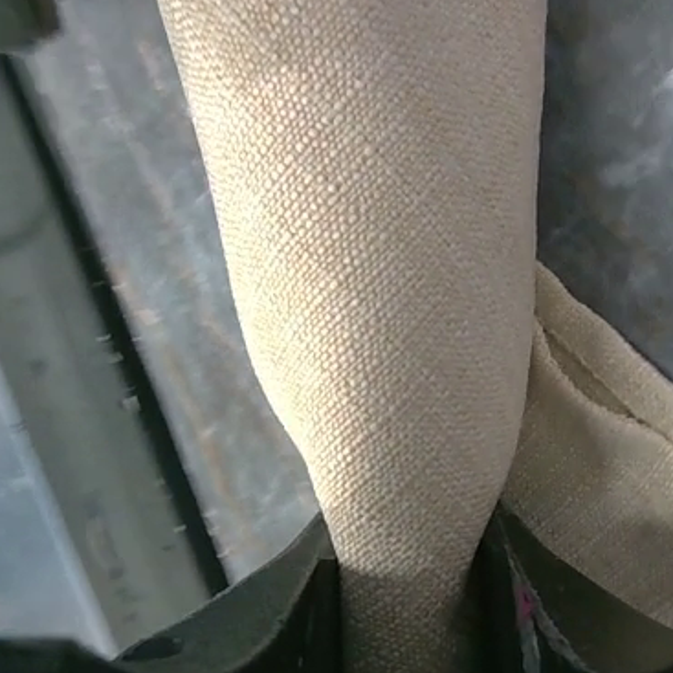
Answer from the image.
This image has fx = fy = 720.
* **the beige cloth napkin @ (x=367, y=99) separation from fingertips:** 0.084 m.
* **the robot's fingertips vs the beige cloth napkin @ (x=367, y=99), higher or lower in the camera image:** Lower.
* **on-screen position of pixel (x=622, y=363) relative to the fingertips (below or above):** Above.
